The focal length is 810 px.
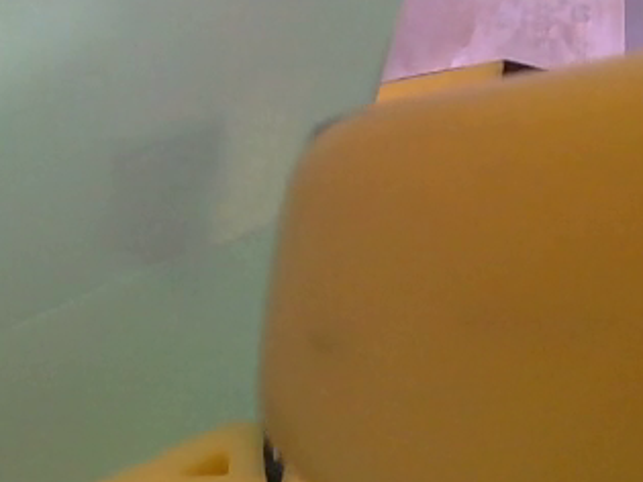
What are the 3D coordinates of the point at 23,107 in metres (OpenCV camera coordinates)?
(-0.041, -0.018, 0.106)

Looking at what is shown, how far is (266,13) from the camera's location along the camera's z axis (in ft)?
0.503

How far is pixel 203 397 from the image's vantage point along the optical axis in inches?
5.52

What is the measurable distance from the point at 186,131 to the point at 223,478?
0.071 m

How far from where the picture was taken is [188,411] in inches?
5.42

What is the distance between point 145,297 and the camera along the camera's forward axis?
0.128 m

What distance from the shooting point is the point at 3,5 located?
0.336 ft

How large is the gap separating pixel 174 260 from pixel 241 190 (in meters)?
0.022

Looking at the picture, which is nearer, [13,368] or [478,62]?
[13,368]

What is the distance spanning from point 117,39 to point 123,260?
3.4 centimetres

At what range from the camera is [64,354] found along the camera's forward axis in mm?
114

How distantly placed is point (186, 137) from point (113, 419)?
0.047m

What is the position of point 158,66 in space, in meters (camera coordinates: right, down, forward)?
(-0.027, -0.029, 0.129)

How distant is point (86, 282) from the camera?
0.117 meters

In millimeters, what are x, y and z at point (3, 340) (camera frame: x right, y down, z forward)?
(-42, 13, 105)

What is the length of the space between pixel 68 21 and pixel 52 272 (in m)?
0.036

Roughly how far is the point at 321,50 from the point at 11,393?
9.9 cm

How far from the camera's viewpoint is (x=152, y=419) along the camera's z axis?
0.129 m

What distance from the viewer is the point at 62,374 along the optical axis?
0.373 feet
